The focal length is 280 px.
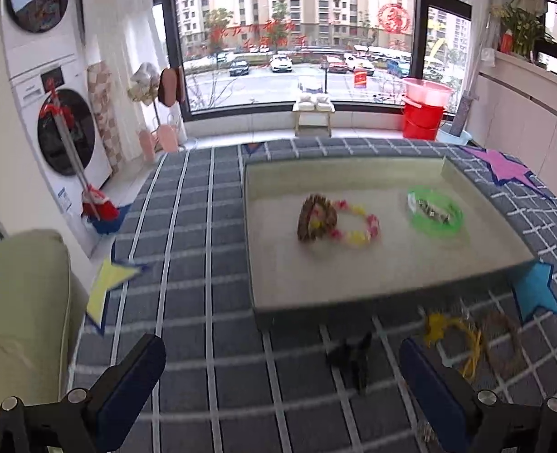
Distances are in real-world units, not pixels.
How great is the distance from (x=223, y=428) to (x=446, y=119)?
245.4cm

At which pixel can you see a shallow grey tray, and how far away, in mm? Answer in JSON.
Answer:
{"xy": [391, 295], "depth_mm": 181}

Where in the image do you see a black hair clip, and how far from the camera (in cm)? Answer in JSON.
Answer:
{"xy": [353, 356], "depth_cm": 17.5}

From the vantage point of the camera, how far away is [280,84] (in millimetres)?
1879

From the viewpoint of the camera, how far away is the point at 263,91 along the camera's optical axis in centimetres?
191.2

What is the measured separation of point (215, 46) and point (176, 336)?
2025 millimetres

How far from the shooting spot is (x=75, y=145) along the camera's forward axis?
1204mm

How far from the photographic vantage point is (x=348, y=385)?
163 millimetres

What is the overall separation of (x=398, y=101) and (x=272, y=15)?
1.160 metres

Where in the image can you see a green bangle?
(437, 218)

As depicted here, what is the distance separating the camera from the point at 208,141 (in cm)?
191.5

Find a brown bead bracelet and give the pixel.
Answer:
(314, 218)

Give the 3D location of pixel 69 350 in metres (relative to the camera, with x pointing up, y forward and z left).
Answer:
(-0.198, 0.341, 0.357)

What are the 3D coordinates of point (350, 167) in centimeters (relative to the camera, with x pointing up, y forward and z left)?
(7.7, 34.7, -9.2)

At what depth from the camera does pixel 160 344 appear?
9.7cm

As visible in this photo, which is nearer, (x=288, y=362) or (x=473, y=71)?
(x=288, y=362)

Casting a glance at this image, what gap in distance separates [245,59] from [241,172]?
5.803 feet

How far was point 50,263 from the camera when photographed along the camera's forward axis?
38.0 centimetres

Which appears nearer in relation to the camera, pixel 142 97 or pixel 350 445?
pixel 350 445

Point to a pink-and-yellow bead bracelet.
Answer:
(362, 229)

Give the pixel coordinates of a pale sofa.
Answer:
(1, 309)

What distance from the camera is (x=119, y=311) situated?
0.216 m

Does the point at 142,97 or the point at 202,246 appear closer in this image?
the point at 202,246
